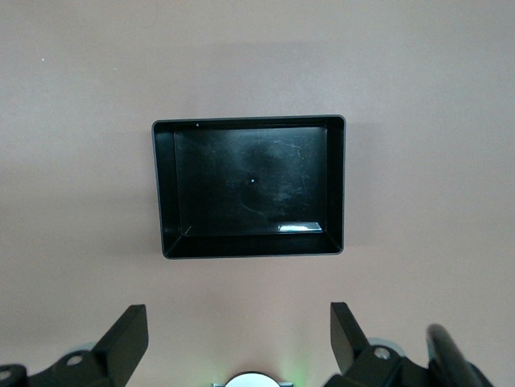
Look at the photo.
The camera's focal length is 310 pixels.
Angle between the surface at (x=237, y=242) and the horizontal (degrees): 88°
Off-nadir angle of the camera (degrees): 10°
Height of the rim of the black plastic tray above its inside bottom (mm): 92mm
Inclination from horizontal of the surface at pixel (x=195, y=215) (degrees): 1°
